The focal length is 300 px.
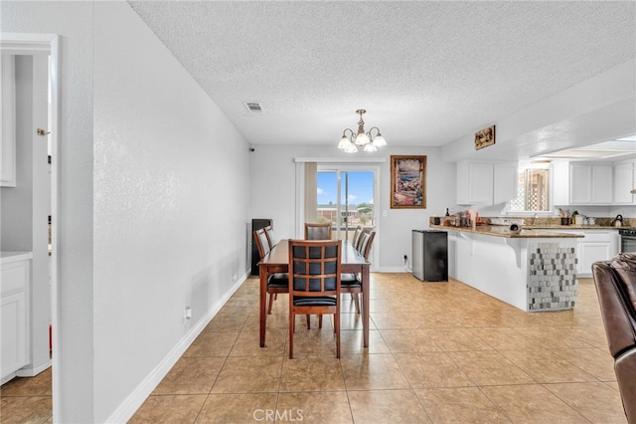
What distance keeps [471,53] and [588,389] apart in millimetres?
2530

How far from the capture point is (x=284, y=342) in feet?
8.81

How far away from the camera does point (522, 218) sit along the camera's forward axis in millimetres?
5598

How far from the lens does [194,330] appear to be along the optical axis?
272 centimetres

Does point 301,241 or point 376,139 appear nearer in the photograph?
point 301,241

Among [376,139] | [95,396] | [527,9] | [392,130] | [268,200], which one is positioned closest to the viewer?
[95,396]

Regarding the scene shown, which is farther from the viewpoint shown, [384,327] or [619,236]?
[619,236]

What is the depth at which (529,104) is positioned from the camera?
3.34 metres

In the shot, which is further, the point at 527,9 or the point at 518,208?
the point at 518,208

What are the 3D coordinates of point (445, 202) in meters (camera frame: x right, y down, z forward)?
(2.49, -0.18, 5.76)

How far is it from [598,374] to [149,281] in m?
3.28

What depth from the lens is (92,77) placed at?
1.45m

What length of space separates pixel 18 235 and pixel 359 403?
260cm

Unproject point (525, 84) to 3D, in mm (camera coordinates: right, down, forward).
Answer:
(1976, -1218, 2820)

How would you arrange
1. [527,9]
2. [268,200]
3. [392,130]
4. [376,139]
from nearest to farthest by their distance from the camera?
[527,9] → [376,139] → [392,130] → [268,200]

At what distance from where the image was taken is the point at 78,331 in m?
1.44

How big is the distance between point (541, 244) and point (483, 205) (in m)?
2.15

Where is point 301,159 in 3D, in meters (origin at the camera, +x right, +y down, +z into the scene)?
(-0.31, -0.99, 5.59)

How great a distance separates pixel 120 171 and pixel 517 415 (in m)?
2.70

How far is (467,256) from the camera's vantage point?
483 centimetres

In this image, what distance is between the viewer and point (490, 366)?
2.30m

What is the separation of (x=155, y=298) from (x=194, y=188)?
108 cm

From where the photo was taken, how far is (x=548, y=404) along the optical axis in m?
1.86
